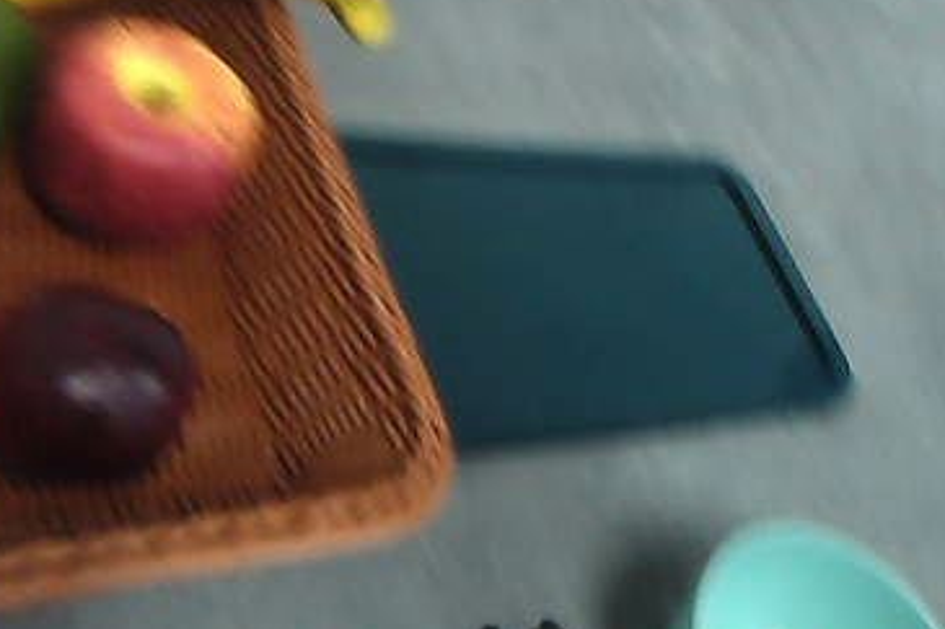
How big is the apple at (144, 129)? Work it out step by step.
True span ≈ 7.3 cm
Opposite edges: (113, 239), (173, 28)
Span in pixels = √((173 - 113)² + (239 - 28)²) = 219 px
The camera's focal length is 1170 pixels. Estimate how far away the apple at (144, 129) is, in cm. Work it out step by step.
Depth = focal length · true span / span in pixels = 1170 · 7.3 / 219 = 39.0 cm
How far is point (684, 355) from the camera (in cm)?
54.6
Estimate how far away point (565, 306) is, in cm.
52.6
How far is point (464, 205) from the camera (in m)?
0.532
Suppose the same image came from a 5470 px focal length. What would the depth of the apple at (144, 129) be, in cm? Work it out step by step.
Depth = focal length · true span / span in pixels = 5470 · 7.3 / 219 = 182.3 cm
